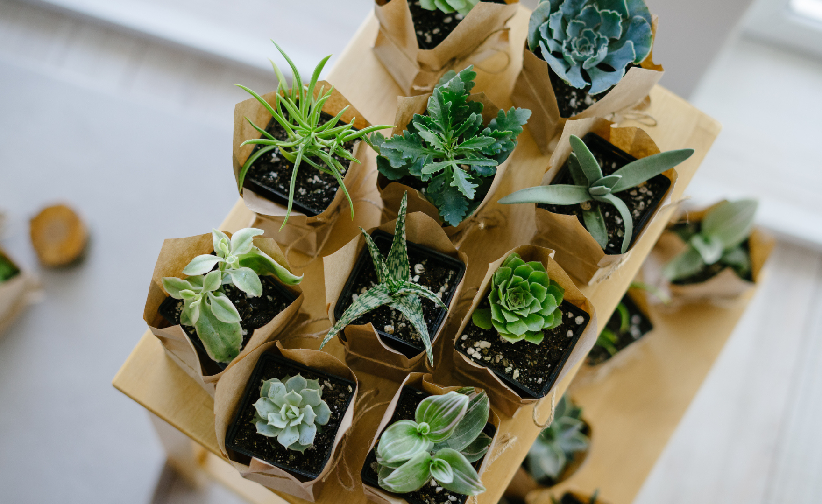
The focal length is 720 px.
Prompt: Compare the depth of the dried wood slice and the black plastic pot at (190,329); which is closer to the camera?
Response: Of the black plastic pot at (190,329) and the dried wood slice, the one nearer the lens is the black plastic pot.

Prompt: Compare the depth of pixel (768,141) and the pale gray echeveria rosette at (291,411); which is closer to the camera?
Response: Of the pale gray echeveria rosette at (291,411) and pixel (768,141), the one nearer the lens is the pale gray echeveria rosette at (291,411).

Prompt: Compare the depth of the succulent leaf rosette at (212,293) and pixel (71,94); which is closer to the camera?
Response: Of pixel (71,94) and the succulent leaf rosette at (212,293), the one nearer the lens is the succulent leaf rosette at (212,293).

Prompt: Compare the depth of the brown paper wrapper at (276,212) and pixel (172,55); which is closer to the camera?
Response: Of pixel (172,55) and the brown paper wrapper at (276,212), the one nearer the lens is the brown paper wrapper at (276,212).

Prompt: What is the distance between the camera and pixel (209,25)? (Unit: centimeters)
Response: In camera coordinates, pixel (209,25) has a depth of 88.5 centimetres.

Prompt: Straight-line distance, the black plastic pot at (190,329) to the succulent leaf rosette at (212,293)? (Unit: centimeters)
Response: Measured in 3D, the distance from the black plastic pot at (190,329) to the succulent leaf rosette at (212,293) is 3.4 centimetres.

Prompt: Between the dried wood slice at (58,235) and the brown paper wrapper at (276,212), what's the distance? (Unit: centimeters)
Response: Taking depth into account, the dried wood slice at (58,235) and the brown paper wrapper at (276,212) are 46.6 centimetres apart.

